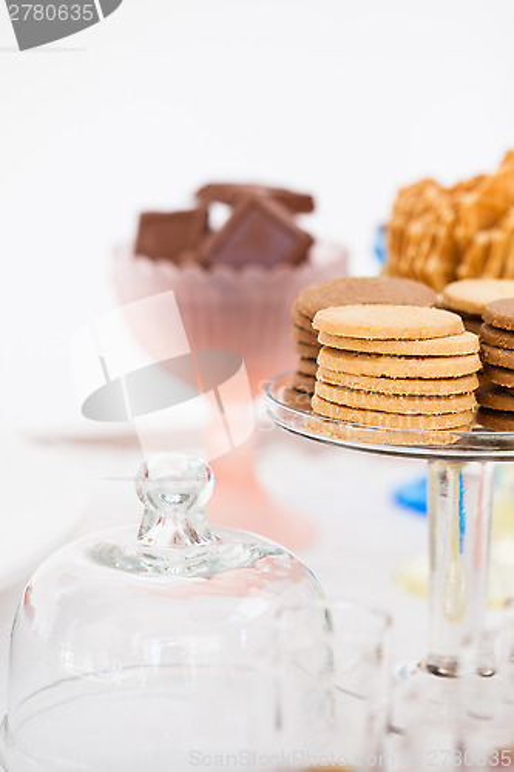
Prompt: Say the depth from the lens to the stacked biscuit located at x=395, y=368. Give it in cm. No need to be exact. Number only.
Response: 64

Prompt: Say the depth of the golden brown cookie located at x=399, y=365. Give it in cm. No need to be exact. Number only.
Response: 64

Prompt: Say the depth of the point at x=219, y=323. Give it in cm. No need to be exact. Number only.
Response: 91

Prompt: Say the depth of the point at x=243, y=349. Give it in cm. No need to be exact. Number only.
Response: 92

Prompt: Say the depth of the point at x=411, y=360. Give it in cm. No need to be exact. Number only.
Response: 64

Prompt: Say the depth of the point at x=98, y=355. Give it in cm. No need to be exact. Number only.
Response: 93

